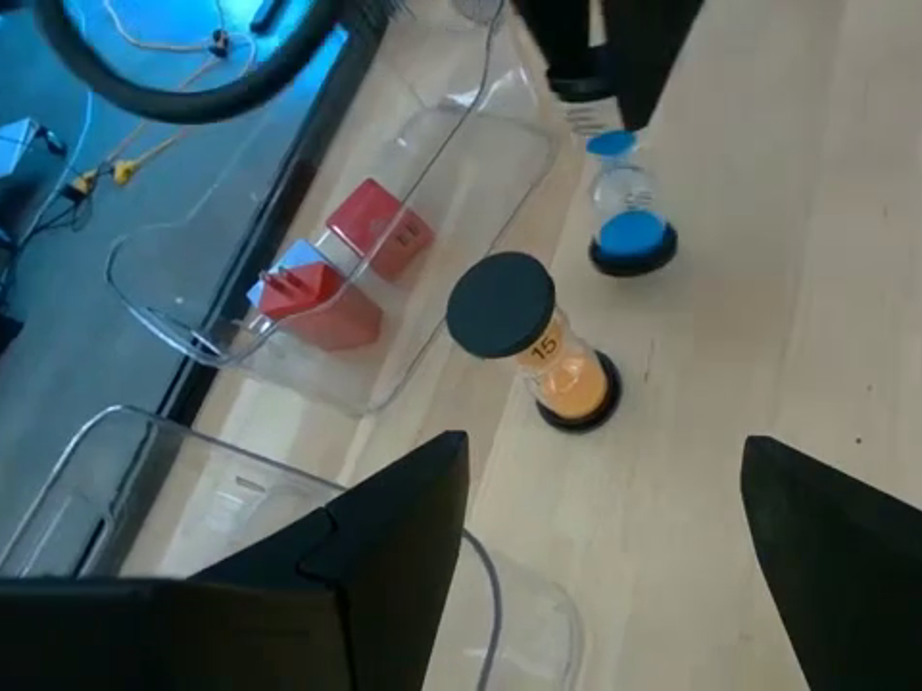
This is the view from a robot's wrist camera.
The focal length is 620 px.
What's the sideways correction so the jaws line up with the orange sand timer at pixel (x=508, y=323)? Compared with the fingertips, the orange sand timer at pixel (x=508, y=323) sits off to the side by 25 mm left.
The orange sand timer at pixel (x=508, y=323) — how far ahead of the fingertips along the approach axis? Projected onto the approach axis, the distance from the fingertips to the orange sand timer at pixel (x=508, y=323) comes to 135 mm.
